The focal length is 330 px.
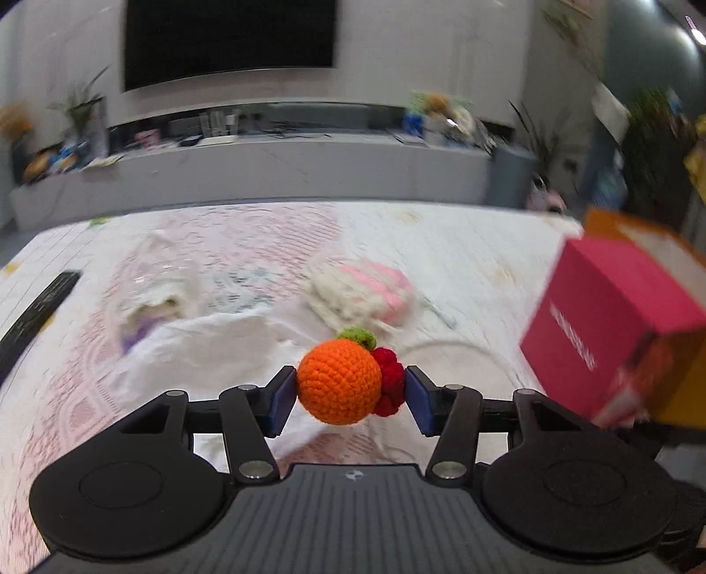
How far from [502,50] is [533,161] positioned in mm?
766

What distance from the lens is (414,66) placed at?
1.45 m

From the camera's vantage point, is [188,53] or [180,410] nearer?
[180,410]

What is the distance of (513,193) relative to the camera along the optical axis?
150.2 cm

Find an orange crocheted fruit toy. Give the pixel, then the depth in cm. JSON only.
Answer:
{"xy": [340, 382], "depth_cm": 12.3}

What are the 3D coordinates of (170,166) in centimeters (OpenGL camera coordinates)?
(-93.7, 65.8, -139.5)

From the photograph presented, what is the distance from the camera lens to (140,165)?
1.35 meters

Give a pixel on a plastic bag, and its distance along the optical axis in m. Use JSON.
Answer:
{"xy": [150, 300], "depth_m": 0.190}

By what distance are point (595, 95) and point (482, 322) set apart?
8.021 feet

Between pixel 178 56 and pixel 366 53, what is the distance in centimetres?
98.2

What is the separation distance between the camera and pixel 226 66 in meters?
1.25

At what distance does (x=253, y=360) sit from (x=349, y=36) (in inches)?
69.47

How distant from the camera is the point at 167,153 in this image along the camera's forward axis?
135.1 centimetres

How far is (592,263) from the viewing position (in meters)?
0.19

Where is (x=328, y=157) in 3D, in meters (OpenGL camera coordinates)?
(-0.128, 0.676, -1.512)

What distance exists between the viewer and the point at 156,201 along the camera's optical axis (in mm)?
1483

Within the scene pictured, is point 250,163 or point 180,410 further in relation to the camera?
point 250,163

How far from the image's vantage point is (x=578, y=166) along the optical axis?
6.166ft

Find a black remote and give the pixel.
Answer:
(35, 309)

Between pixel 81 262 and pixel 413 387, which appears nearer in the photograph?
pixel 413 387
